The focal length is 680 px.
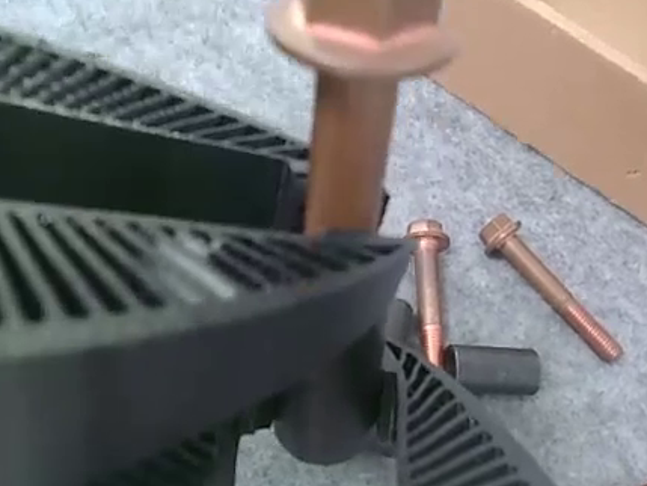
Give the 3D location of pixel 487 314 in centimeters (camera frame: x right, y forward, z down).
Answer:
(6.9, 28.3, 3.0)

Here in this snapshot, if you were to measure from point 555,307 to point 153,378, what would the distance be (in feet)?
0.818

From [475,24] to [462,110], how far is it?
4.7 cm

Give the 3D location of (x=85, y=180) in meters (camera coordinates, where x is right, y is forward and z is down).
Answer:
(-0.031, 0.090, -0.008)

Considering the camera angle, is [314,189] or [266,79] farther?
[266,79]

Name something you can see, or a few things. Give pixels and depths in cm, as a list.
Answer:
- spare sleeve (492,367): 25.4 cm
- dark sleeve (320,444): 12.0 cm

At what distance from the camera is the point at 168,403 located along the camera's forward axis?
0.210 ft

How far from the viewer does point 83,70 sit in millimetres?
93

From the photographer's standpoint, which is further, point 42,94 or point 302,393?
point 302,393

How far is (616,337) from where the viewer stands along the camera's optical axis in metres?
0.285

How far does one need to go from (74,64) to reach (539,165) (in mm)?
272

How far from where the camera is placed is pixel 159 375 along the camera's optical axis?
2.44 inches

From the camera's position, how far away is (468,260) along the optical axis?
295mm

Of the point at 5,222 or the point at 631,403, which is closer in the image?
the point at 5,222

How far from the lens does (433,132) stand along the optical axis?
1.080ft

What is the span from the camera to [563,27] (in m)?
0.276

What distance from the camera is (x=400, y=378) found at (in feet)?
0.380
